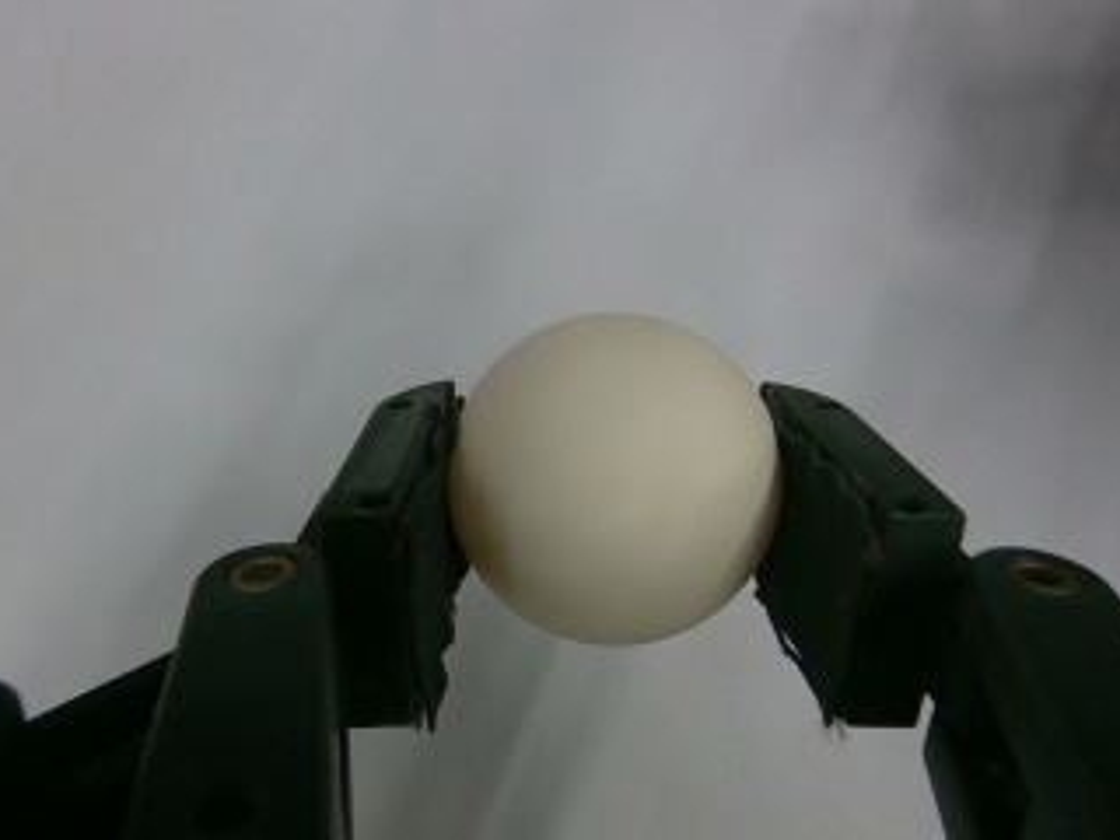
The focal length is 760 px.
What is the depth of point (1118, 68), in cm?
21.6
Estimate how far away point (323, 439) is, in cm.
17.8
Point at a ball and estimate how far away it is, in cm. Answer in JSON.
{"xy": [614, 477], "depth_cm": 7.0}
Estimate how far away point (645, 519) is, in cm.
7.0
